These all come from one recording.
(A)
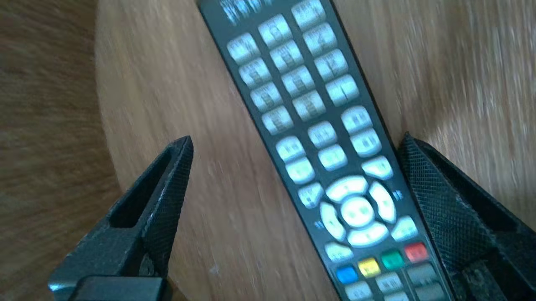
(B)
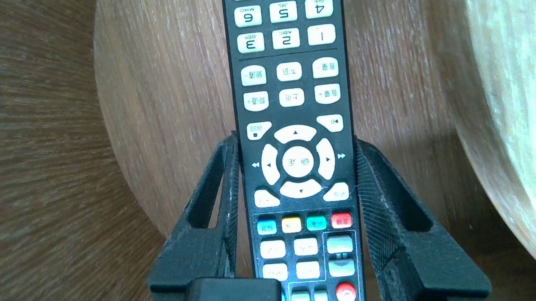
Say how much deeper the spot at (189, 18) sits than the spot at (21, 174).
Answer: 5.3 cm
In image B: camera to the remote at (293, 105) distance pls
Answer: 11.4 cm
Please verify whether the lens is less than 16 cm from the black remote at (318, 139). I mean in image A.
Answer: yes
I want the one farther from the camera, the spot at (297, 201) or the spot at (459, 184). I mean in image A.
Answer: the spot at (297, 201)
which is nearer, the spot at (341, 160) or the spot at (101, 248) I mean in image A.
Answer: the spot at (101, 248)
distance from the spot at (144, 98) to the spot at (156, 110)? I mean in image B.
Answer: 1.2 cm
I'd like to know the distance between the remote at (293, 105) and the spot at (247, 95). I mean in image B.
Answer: 2.0 cm
